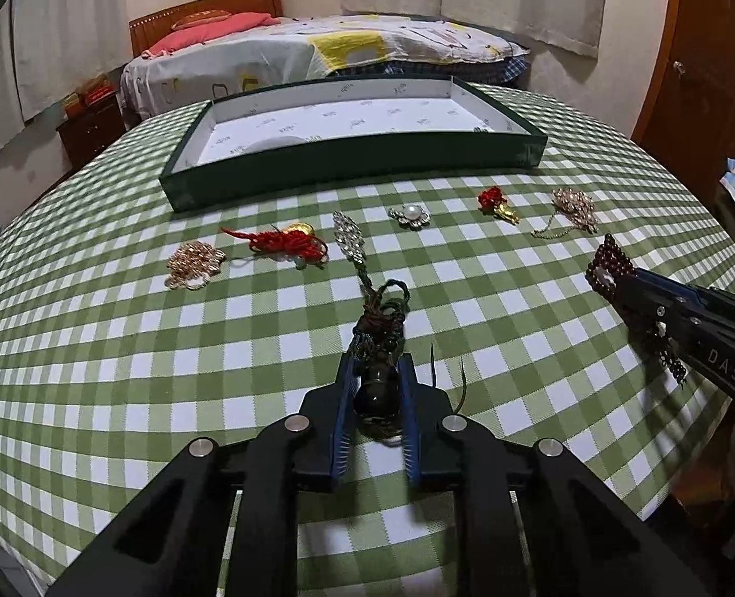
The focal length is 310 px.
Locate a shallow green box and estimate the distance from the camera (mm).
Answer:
(357,163), 218 mm

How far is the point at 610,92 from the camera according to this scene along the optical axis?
98.6 centimetres

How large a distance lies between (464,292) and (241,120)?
0.341 metres

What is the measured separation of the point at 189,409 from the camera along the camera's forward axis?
0.121 metres

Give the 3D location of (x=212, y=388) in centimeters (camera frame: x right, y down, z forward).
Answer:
(-7.2, 4.2, 12.8)

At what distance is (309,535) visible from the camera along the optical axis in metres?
0.091

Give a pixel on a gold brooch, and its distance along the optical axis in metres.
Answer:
(195,264), 0.170 metres

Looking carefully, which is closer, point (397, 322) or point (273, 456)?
point (273, 456)

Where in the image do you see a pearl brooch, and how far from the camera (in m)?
(410, 215), 0.192 m

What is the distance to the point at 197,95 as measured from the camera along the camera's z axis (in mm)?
788

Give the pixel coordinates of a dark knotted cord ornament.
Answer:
(380, 325)

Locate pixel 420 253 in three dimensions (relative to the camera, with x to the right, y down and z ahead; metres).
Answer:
(0.031, -0.026, 0.179)

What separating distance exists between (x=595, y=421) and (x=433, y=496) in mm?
87

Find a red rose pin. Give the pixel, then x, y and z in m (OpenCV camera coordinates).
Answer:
(496, 201), at (0.092, -0.069, 0.202)

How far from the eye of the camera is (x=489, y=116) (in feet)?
0.983

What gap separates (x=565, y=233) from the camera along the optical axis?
193 millimetres

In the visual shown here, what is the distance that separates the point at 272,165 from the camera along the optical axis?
20.0 cm

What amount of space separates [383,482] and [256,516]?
0.069m

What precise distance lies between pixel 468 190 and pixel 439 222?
5.1cm

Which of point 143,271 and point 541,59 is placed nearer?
point 143,271

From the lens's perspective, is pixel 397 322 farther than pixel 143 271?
No

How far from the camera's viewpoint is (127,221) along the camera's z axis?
0.680 ft

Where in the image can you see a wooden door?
(707, 86)
